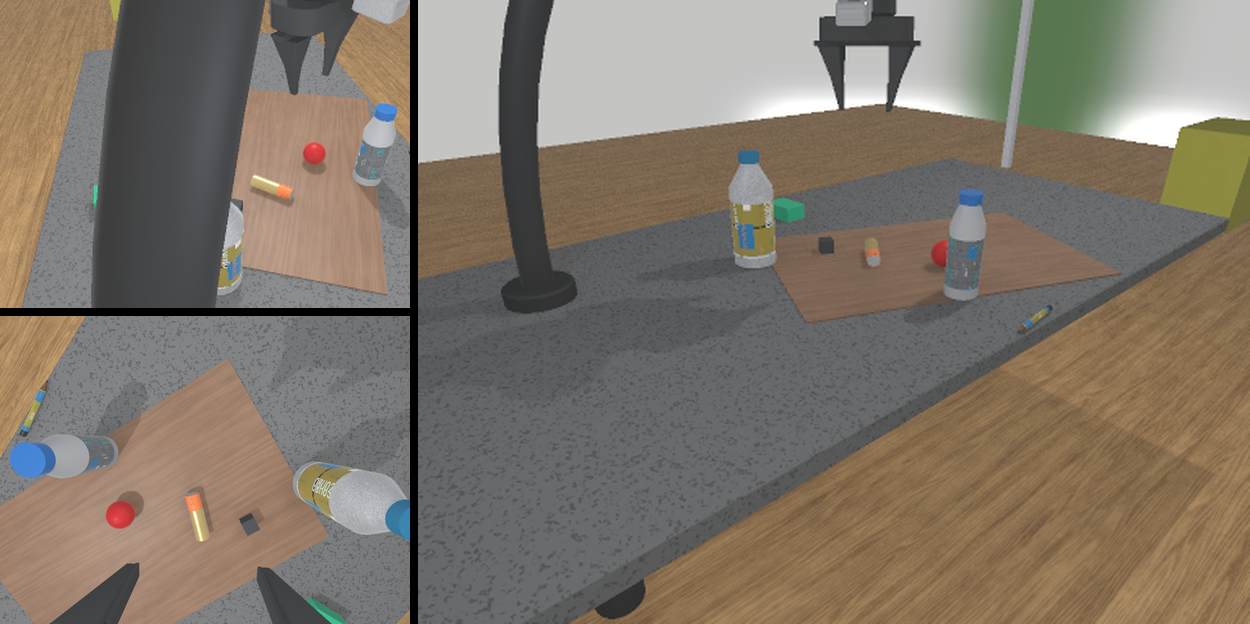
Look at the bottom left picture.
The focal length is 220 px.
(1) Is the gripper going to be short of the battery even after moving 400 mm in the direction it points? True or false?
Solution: False.
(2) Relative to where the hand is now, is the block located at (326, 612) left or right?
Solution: For the block located at (326, 612), it's right.
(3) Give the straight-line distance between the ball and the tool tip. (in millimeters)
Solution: Distance is 221 mm.
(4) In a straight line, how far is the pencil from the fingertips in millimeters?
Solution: 340 mm, roughly.
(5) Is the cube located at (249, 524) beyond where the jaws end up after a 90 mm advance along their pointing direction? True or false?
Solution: True.
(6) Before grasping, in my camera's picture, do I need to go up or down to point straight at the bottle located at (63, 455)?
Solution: I'd say up.
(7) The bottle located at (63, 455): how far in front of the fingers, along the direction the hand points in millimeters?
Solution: It's 112 mm.
